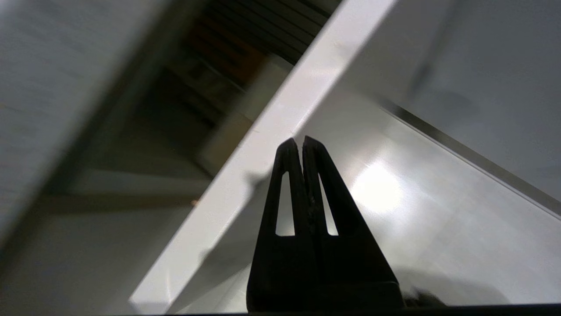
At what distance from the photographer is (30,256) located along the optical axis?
19.5cm

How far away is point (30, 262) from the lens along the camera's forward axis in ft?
0.65

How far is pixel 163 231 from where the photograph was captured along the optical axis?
0.30 m

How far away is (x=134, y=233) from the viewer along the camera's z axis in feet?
0.88
